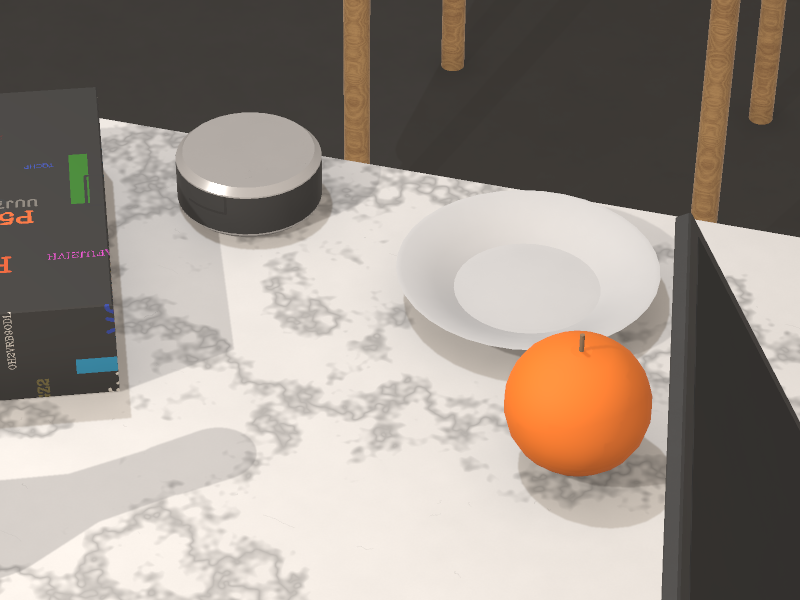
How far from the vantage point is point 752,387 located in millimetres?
1166

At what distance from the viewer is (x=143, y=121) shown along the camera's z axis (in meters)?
2.978

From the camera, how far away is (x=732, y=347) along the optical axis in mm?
1155

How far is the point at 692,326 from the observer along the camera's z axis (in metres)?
1.104

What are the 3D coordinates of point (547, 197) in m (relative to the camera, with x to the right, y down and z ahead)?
(0.085, -0.059, 1.462)

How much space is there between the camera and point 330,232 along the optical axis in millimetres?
1463

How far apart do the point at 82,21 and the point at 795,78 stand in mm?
884

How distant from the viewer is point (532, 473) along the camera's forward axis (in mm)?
1300

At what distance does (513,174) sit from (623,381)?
1.647 meters

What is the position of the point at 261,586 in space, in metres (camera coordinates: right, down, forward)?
(-0.068, 0.140, 1.234)

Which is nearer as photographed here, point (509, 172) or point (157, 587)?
point (157, 587)

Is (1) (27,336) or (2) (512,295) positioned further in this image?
(2) (512,295)

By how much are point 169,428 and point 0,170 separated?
0.191 m

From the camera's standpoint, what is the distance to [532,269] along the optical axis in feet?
4.693

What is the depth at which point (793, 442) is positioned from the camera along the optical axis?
120.6cm

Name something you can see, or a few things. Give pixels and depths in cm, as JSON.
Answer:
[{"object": "plate", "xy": [527, 268], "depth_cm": 143.1}]

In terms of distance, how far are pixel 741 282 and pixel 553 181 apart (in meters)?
1.465

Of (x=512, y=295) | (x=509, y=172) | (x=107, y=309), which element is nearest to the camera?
(x=107, y=309)
